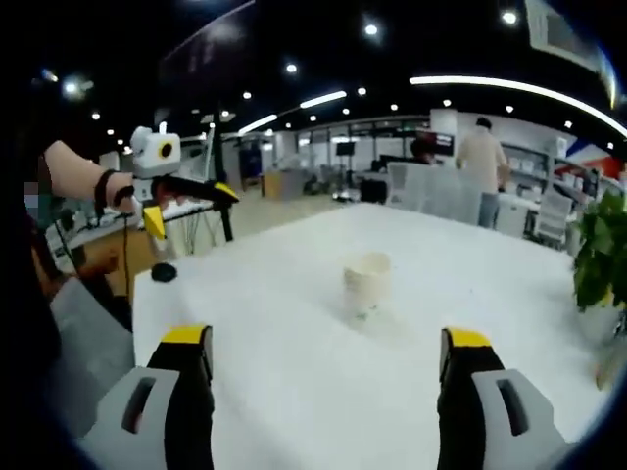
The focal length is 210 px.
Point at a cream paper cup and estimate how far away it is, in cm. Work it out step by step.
Pixel: (368, 266)
Edge pixels: (344, 286), (389, 286)
Size in pixels = 389 - 344 = 45 px
Real size ≈ 6.4 cm
Distance from the camera = focal length × real size / size in pixels = 210 × 6.4 / 45 = 29.9 cm
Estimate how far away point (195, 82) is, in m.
2.420
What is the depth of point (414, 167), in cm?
101.9
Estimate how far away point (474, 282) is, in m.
0.400
